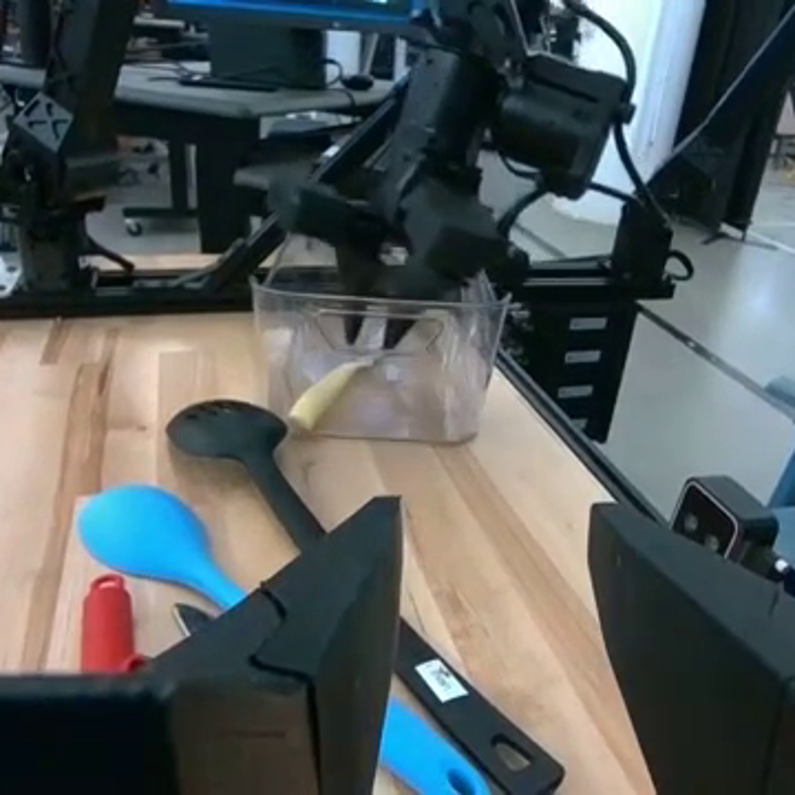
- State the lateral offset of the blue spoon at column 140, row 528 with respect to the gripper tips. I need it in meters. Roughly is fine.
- left 0.17 m
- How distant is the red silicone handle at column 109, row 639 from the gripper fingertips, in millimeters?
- about 260 mm
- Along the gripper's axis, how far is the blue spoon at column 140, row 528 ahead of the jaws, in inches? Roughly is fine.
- about 10 in
